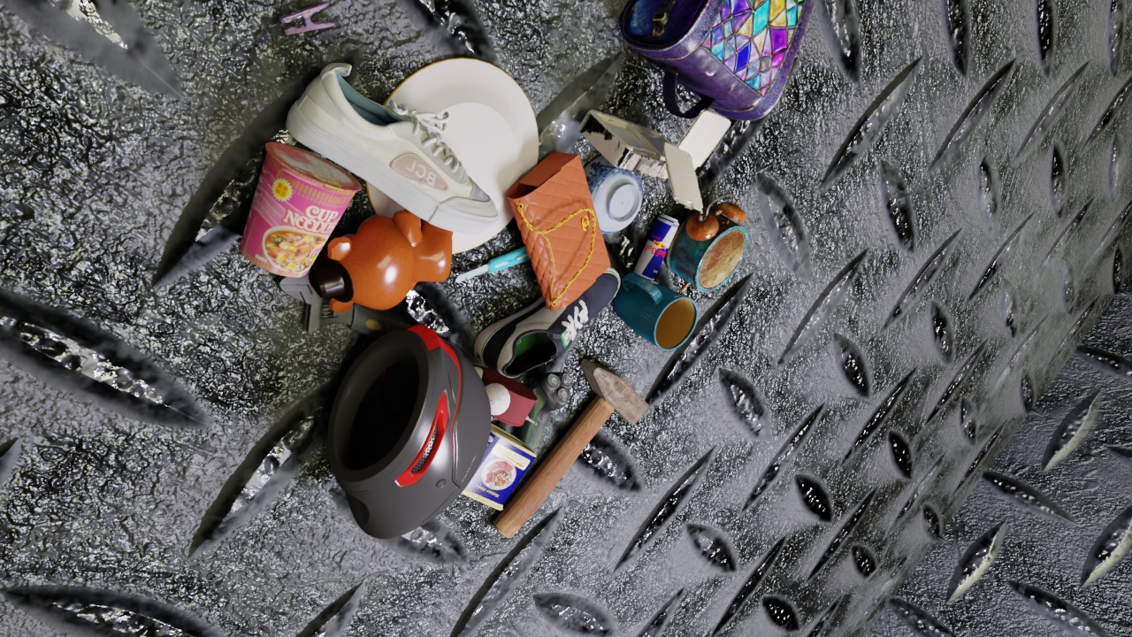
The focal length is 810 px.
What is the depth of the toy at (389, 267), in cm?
88.4
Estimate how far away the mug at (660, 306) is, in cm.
117.1
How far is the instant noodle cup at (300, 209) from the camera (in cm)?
80.5
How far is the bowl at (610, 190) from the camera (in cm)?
108.7
